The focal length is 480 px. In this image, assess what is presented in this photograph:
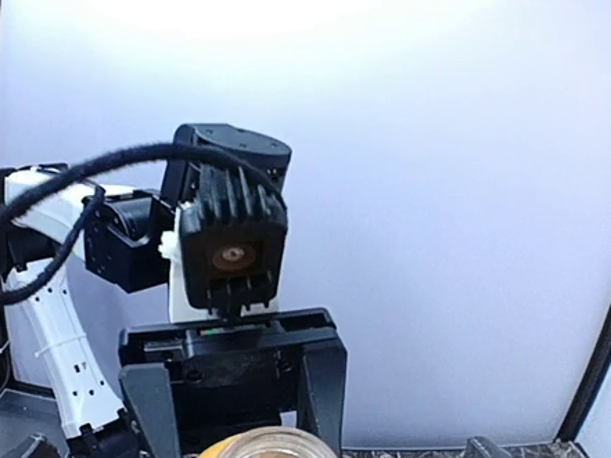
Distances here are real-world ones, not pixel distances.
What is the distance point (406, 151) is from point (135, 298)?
413 mm

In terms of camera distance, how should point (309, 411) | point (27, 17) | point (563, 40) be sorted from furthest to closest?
point (563, 40), point (27, 17), point (309, 411)

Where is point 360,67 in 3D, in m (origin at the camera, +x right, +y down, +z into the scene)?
(0.071, -0.200, 0.564)

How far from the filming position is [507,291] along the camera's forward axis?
671 mm

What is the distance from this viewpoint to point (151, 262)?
0.974ft

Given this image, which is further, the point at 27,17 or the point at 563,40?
the point at 563,40

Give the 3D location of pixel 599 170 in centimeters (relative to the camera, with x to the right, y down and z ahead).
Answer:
(45.2, -8.8, 63.3)

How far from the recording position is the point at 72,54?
52.7cm

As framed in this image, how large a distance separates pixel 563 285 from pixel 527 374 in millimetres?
161

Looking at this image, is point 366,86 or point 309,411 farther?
point 366,86

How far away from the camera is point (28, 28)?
20.07 inches

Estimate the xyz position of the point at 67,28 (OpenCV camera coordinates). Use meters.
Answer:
(-0.300, -0.260, 0.516)

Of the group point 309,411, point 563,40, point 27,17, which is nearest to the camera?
point 309,411

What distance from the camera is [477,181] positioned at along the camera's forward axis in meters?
0.619

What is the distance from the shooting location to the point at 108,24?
0.521 metres

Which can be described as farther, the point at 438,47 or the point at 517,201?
the point at 517,201

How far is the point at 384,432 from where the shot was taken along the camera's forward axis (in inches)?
28.40

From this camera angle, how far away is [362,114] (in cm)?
58.1

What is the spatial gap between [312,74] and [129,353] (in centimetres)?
45.0

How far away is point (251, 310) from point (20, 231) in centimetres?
35.8

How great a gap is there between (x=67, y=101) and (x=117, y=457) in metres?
0.436

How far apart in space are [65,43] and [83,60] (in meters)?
0.035

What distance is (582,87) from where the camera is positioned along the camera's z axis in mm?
594
